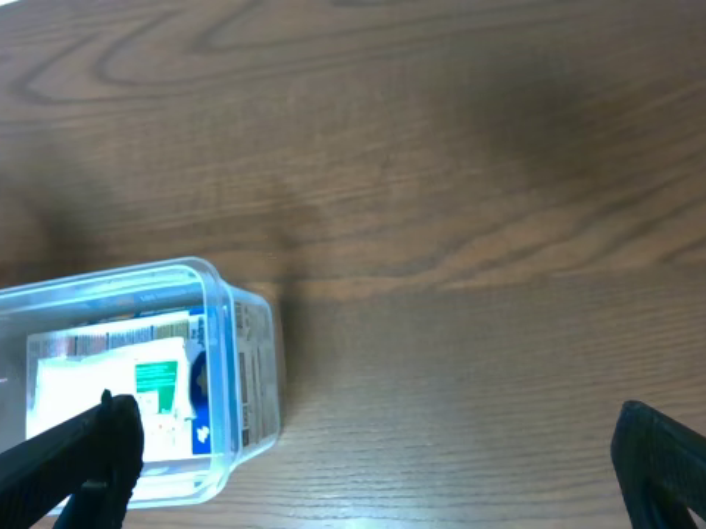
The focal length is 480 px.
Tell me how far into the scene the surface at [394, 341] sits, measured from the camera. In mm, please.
334 mm
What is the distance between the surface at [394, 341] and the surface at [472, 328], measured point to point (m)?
0.055 m
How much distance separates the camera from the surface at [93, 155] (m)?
0.439 m
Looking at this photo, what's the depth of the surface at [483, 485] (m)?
0.301 m
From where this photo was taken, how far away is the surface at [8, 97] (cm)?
48.1 cm
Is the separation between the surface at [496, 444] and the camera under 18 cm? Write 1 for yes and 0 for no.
0
